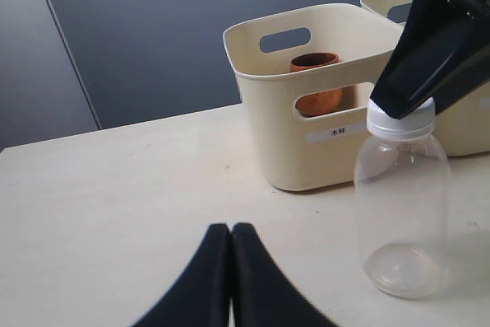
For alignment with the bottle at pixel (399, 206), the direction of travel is right.
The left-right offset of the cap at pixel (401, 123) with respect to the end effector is 11.5 cm right.
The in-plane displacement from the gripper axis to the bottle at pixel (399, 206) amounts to 12.5 cm right and 7.3 cm down.
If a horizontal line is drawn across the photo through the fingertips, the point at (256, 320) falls below it.
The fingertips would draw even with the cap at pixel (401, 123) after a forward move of 15.6 cm.
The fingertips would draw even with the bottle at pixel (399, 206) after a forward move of 16.2 cm.
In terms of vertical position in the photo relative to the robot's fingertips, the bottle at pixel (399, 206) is further up.
